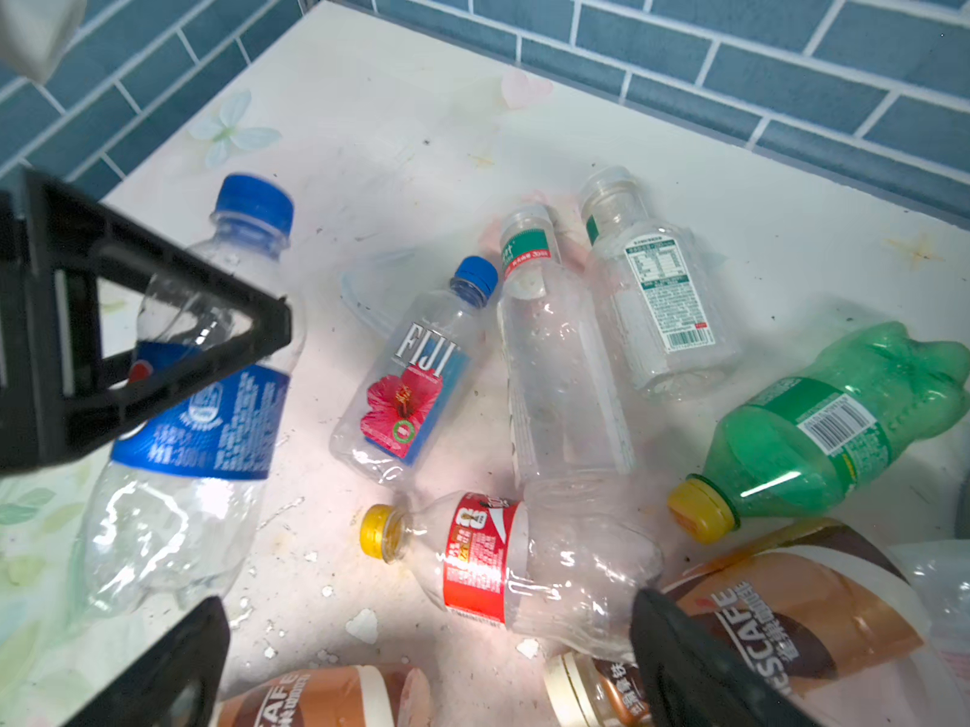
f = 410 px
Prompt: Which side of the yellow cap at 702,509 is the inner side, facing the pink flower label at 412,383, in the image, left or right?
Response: Left

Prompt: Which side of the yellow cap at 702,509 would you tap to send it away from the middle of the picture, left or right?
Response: Left

